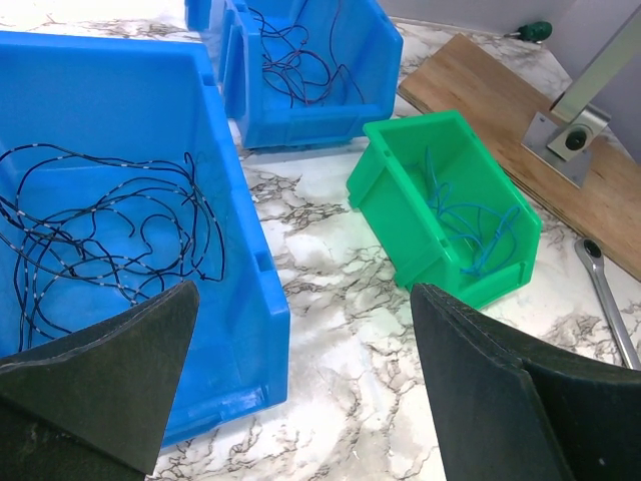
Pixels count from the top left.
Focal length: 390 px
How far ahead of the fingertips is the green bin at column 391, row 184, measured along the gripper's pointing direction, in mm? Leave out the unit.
173
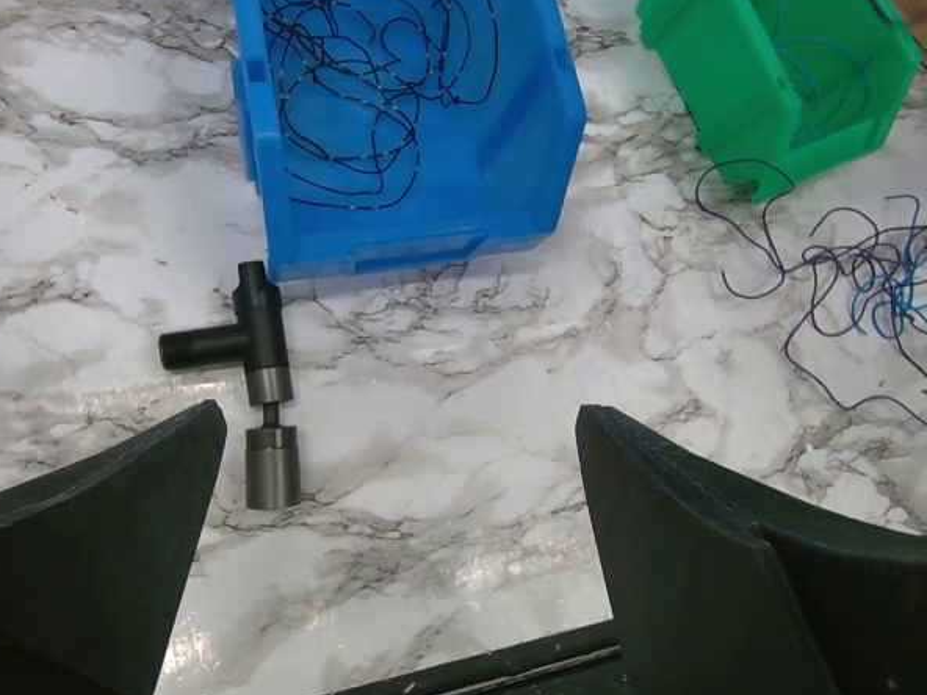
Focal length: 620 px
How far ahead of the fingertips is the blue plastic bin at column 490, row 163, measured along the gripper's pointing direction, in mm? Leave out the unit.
240
